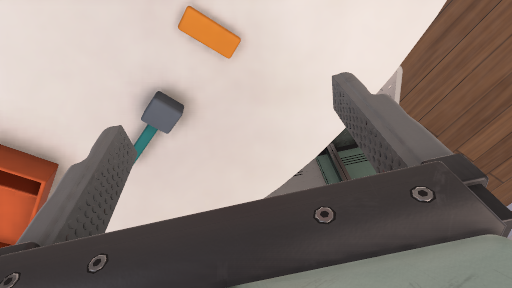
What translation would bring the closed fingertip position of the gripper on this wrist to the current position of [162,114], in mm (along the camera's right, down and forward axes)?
(-51, -6, 45)

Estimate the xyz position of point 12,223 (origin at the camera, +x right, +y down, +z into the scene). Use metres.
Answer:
(-0.225, 0.073, 0.261)

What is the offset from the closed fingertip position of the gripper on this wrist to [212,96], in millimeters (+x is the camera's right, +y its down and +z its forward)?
(-18, -20, 56)

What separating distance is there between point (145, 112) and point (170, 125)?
1.9 cm

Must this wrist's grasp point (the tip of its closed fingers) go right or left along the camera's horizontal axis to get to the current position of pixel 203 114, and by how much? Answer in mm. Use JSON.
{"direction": "left", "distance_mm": 26}

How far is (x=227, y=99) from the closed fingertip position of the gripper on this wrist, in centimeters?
6.2

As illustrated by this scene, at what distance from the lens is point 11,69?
7.24 inches

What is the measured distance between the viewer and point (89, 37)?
0.18 metres

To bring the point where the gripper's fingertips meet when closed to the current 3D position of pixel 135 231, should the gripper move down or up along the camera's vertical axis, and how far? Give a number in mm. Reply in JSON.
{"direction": "down", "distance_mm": 36}

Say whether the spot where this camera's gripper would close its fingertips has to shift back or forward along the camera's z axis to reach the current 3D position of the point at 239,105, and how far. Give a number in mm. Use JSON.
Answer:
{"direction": "forward", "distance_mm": 62}

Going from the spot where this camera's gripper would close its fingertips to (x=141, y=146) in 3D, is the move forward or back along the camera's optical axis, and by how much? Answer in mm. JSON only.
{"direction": "forward", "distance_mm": 67}

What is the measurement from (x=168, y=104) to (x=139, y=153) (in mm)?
54

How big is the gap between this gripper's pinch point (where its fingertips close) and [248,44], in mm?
64

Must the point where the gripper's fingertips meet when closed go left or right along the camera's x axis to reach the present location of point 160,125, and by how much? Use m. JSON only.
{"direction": "left", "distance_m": 0.054}

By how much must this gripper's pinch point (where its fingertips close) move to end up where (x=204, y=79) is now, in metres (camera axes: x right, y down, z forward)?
(-0.022, -0.031, 0.048)

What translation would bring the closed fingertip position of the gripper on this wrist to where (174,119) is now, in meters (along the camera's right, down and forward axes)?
(-0.044, -0.002, 0.049)

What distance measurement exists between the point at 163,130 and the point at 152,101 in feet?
0.08

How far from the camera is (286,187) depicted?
86.7cm

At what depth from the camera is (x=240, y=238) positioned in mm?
59

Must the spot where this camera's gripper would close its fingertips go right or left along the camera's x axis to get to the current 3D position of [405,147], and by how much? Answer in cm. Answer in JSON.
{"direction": "right", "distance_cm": 6.2}
